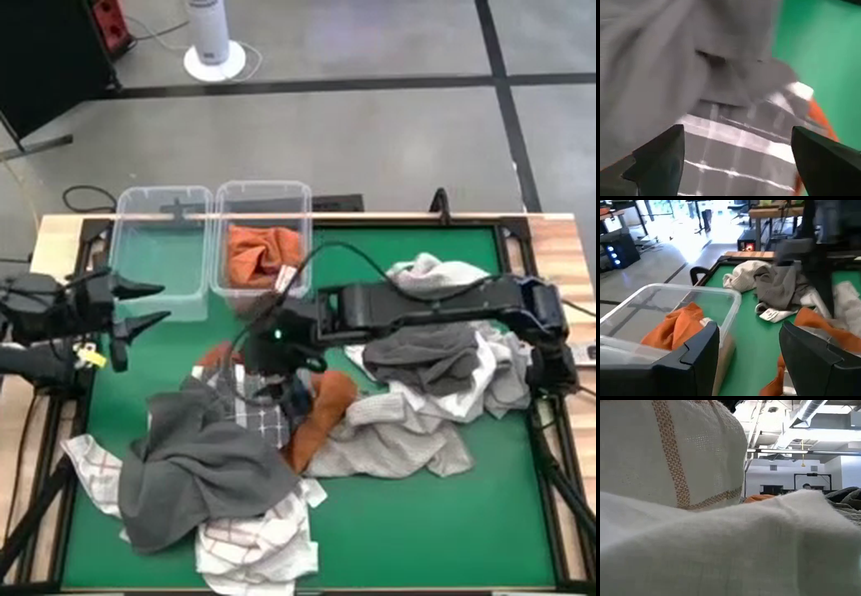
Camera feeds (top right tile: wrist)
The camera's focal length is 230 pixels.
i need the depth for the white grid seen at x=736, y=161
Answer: Looks like 22.8 cm.
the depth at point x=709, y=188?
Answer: Somewhere near 21.7 cm.
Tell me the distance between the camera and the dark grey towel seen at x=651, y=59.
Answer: Depth: 22.2 cm.
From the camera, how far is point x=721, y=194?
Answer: 21.9 cm from the camera.
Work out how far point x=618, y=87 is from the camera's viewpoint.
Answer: Maybe 21.3 cm.
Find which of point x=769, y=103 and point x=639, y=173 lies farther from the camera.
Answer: That's point x=769, y=103.
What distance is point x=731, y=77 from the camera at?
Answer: That's 26.3 cm.
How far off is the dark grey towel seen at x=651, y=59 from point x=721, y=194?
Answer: They're about 14.8 cm apart.
